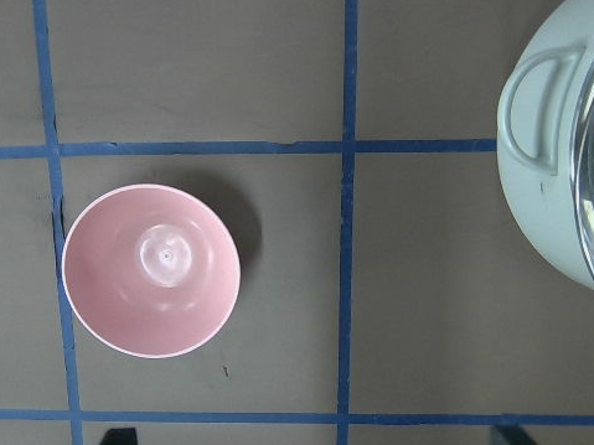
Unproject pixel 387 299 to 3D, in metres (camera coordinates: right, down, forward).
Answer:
(0.076, 0.065, 0.485)

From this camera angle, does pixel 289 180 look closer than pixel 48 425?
Yes

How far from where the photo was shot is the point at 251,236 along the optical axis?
0.474m

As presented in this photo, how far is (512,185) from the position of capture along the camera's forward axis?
0.432m

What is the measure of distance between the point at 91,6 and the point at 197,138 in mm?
129

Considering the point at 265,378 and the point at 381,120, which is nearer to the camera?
the point at 381,120

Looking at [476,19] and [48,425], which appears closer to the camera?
[476,19]

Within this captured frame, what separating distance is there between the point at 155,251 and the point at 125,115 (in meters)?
0.112

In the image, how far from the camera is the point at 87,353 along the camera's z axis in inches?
19.47

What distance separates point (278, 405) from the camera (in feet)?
1.653

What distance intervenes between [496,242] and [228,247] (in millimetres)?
218

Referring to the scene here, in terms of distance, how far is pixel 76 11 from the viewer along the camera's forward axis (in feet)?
1.442

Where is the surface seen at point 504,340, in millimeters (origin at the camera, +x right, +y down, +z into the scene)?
(174, 99, 492)

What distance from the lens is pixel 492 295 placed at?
484 mm

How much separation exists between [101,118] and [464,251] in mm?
314

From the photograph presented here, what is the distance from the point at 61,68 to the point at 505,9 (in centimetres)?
34.5

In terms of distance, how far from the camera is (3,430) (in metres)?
0.509

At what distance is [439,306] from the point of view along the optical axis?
0.486 metres

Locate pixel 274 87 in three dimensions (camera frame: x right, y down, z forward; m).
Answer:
(-0.018, -0.106, 0.451)

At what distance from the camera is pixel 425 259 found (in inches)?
18.83

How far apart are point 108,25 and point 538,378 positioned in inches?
18.04
